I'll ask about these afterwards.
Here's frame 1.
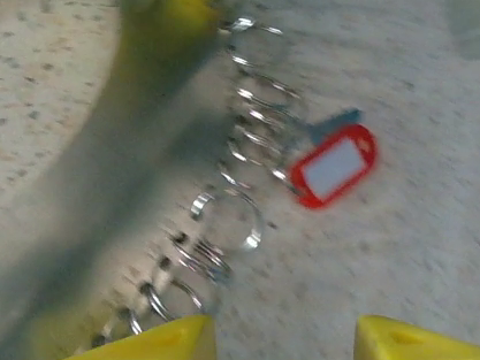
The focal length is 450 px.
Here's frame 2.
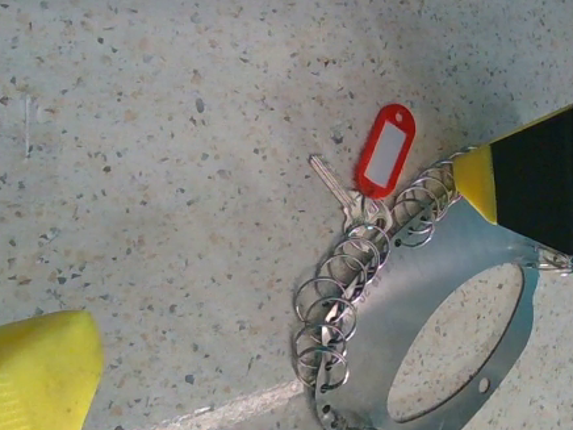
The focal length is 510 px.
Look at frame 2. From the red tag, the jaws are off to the left as seen in the photo.
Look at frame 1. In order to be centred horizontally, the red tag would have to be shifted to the left.
